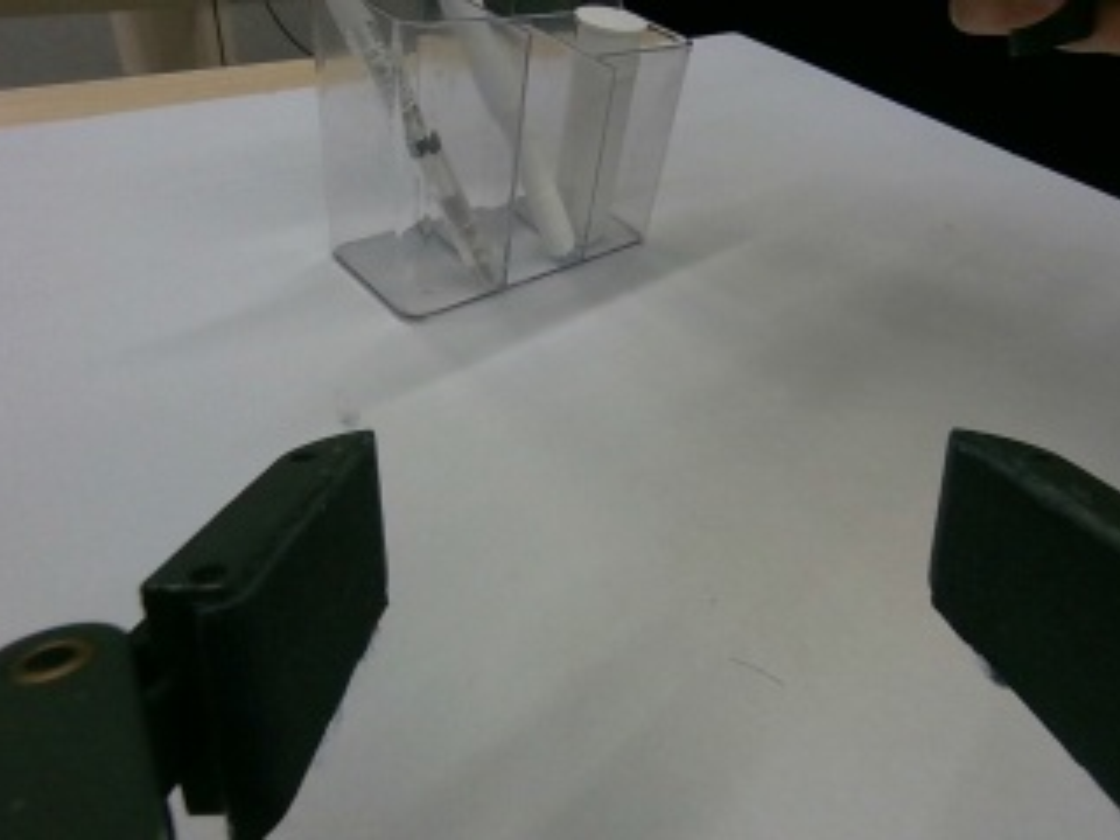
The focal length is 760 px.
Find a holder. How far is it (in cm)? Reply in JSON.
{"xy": [498, 113], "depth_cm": 24.2}
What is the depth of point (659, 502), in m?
0.229
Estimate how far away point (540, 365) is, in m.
0.268
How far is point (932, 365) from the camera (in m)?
0.307
